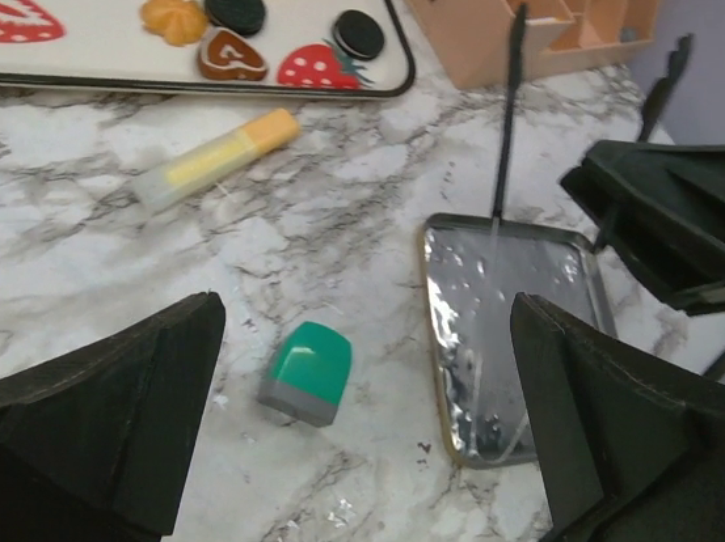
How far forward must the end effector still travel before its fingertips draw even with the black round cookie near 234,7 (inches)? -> It's 11.6 inches.
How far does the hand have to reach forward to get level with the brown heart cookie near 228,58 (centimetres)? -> Something like 24.6 centimetres.
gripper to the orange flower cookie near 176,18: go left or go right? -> Left for the orange flower cookie near 176,18.
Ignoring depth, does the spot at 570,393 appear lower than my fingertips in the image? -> Yes.
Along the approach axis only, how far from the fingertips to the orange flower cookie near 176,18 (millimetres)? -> Something like 261 millimetres.
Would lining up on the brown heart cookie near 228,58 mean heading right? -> No
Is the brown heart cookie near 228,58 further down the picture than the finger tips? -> No.
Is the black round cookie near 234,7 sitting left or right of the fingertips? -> Left, judging by the image.
